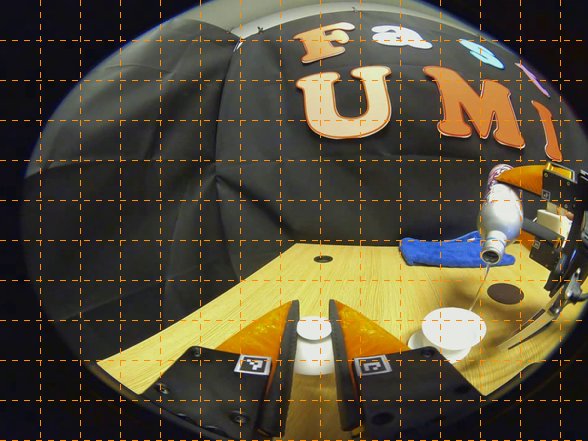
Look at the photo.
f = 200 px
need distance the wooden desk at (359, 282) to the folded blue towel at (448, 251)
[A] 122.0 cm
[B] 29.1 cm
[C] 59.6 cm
B
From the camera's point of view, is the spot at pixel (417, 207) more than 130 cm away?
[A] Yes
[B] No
B
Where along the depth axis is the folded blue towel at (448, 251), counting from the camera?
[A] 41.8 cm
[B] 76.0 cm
A
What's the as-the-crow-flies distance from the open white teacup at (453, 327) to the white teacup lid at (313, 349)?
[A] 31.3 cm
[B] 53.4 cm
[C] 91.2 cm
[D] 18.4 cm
D
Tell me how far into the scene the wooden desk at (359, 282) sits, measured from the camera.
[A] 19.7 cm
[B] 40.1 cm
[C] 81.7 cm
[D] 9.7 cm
B
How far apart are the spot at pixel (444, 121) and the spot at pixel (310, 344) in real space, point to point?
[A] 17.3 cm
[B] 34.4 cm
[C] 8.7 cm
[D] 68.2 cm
D
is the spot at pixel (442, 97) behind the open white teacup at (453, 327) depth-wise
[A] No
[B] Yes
B
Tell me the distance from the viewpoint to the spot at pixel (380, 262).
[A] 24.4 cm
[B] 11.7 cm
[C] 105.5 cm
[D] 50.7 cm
D
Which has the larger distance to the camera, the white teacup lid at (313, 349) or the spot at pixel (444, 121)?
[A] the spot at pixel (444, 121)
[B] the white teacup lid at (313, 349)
A
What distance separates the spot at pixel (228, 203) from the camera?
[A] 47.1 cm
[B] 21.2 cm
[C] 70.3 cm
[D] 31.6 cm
C
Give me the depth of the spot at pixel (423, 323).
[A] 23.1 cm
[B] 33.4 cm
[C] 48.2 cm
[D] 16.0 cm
D
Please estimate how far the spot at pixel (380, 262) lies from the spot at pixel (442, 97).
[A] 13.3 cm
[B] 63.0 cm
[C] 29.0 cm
B
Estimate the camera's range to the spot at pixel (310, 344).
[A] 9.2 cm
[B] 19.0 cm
A
